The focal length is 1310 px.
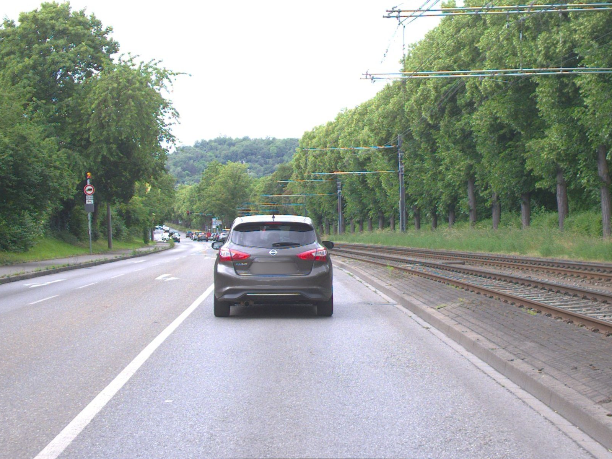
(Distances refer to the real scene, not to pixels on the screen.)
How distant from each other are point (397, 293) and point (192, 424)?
16016 millimetres

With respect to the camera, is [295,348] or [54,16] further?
[54,16]

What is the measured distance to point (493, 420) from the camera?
9.45m

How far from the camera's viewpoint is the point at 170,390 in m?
11.2

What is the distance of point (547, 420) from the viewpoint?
9502 millimetres

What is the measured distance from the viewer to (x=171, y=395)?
10882 mm

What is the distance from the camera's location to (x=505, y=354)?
1281 centimetres

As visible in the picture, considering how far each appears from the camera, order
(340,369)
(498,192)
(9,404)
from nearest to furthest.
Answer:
(9,404) < (340,369) < (498,192)

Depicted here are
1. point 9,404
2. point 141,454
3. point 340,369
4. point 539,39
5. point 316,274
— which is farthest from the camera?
point 539,39

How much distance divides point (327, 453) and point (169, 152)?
7207 cm

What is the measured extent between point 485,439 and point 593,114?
40.4 meters

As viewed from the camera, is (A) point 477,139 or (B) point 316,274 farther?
(A) point 477,139

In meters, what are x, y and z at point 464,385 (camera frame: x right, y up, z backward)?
(1.39, -1.36, -11.51)

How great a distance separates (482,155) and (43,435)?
70678mm

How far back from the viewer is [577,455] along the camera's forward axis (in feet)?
26.5

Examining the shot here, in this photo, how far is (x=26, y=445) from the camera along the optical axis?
853 centimetres

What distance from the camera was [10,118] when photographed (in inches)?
1984

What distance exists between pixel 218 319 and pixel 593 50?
98.0 ft

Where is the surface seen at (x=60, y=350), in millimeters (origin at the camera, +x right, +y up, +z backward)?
(-2705, -1319, -14441)

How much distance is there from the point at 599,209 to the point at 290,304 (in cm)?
4531

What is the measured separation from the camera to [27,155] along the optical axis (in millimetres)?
48405

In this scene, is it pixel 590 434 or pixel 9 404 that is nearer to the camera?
pixel 590 434

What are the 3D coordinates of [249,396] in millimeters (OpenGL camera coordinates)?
(-473, -1374, -10892)
